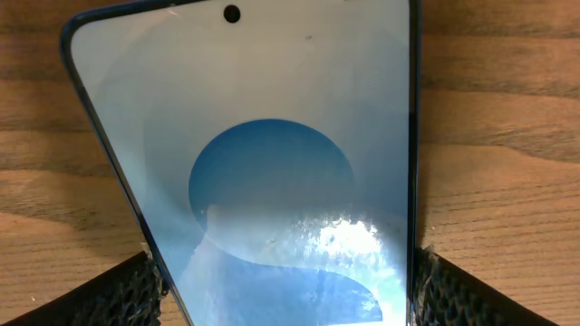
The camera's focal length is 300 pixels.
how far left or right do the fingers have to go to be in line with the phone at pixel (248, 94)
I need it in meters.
left: 0.010 m
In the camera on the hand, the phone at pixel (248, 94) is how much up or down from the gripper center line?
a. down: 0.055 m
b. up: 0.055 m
b
